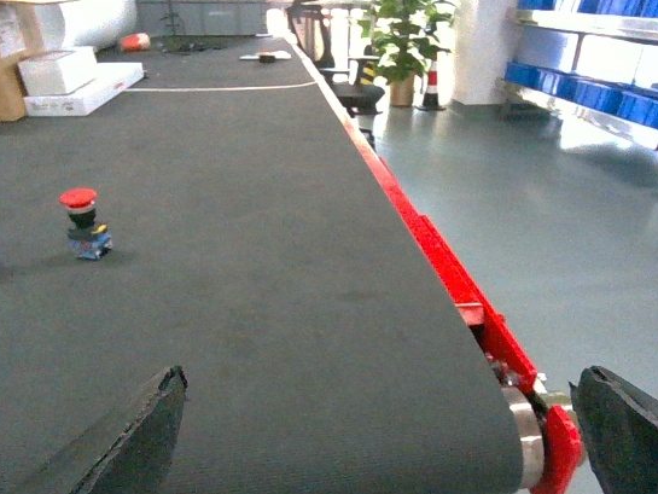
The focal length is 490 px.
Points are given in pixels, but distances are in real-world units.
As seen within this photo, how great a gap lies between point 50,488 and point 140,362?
1.280 feet

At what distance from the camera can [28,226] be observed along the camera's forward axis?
0.66 metres

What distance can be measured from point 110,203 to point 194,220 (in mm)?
153

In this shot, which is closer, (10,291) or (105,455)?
(105,455)

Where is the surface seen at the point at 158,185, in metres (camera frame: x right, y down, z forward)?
(-0.283, -0.102, 0.814)

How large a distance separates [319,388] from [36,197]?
60.7cm

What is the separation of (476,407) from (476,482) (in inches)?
2.25

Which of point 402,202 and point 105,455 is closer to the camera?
point 105,455

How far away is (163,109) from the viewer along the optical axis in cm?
127.6

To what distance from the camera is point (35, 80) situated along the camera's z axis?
1.17 metres

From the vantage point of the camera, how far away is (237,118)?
1.19 meters

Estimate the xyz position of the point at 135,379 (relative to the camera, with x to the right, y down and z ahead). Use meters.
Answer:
(-0.165, 0.114, 0.409)

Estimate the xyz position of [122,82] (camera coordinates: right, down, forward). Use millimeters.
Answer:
(-616, -490, 1475)

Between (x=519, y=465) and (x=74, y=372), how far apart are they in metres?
0.38

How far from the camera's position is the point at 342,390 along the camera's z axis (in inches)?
15.74

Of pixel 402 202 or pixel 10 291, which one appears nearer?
pixel 10 291

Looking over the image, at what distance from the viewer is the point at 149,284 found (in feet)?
1.76

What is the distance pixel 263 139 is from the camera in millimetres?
1039

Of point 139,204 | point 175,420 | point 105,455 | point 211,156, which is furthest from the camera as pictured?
point 211,156

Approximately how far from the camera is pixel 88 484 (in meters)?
0.07

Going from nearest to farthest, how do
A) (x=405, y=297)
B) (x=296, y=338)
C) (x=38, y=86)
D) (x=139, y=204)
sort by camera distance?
(x=296, y=338)
(x=405, y=297)
(x=139, y=204)
(x=38, y=86)

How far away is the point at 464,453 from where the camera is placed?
0.37 metres

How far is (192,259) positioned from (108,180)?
13.44 inches
